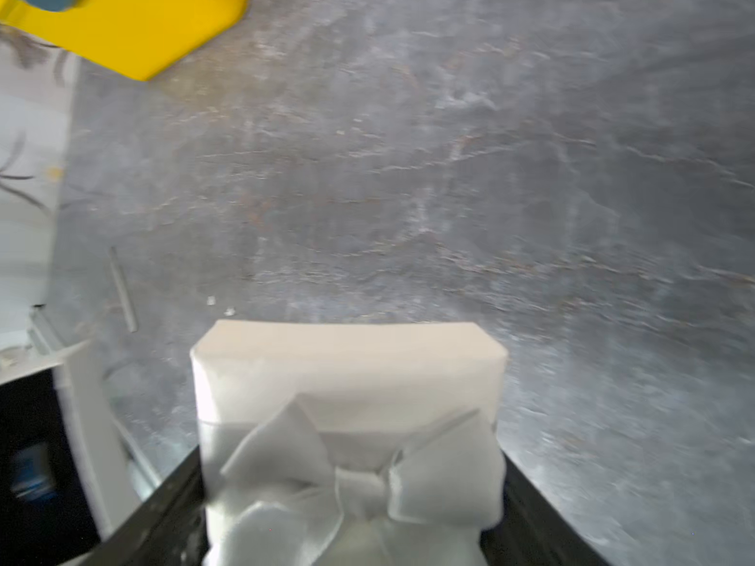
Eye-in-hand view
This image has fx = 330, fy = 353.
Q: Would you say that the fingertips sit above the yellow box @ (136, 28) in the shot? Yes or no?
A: No
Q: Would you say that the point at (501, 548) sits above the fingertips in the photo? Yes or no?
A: No
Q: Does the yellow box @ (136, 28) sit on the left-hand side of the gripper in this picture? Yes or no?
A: Yes
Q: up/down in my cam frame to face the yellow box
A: Up
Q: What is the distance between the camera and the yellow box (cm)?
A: 30.7 cm
